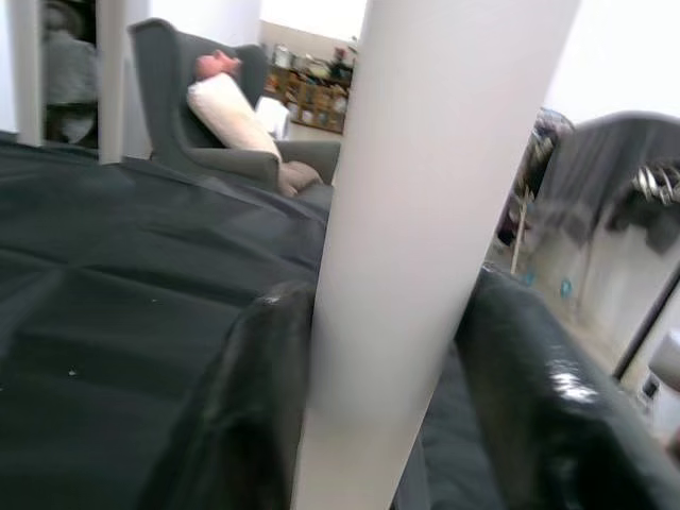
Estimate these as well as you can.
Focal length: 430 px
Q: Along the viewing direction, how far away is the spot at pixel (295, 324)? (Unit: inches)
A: 3.2 in
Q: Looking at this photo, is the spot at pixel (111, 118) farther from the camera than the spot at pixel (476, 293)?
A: Yes
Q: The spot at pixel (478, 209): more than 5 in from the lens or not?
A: No
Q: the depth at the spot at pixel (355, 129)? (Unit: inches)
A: 2.9 in
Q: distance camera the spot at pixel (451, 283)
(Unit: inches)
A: 3.1 in
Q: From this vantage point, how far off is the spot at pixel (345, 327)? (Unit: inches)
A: 3.3 in
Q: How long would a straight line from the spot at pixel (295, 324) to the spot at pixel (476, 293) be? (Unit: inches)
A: 1.4 in
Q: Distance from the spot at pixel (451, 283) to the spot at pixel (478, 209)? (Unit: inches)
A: 0.6 in
